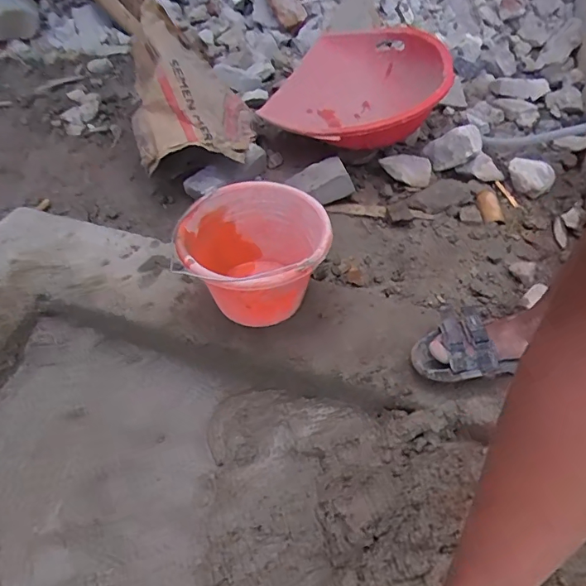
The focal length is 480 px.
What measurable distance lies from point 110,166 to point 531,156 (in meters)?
1.049

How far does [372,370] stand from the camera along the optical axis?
77.0 centimetres

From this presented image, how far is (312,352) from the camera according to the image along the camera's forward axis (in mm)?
792

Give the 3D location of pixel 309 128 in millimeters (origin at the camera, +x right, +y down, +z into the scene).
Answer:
(41, -402, 1169)

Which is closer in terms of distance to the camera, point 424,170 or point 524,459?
point 524,459

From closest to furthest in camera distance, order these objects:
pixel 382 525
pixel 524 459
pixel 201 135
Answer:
pixel 524 459, pixel 382 525, pixel 201 135

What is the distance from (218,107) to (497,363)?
79.6cm

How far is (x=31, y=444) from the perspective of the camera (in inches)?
31.49

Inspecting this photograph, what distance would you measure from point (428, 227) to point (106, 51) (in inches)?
47.03

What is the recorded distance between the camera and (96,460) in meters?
0.783

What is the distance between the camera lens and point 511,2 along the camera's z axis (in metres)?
1.624

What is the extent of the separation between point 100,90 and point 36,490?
1.199 metres

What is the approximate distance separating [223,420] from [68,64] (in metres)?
1.310

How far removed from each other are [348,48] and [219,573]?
49.02 inches

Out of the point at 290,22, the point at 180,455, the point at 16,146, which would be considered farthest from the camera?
the point at 290,22

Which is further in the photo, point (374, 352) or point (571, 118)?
point (571, 118)

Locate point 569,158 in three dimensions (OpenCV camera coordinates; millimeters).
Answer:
(709, -345, 1224)

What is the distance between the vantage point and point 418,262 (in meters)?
1.019

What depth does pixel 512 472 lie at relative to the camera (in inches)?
12.16

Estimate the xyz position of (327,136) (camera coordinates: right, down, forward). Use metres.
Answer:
(0.084, -0.386, 1.175)

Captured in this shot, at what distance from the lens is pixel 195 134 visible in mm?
1027

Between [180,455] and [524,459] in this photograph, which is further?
[180,455]

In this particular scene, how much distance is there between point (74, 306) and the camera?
0.888 m
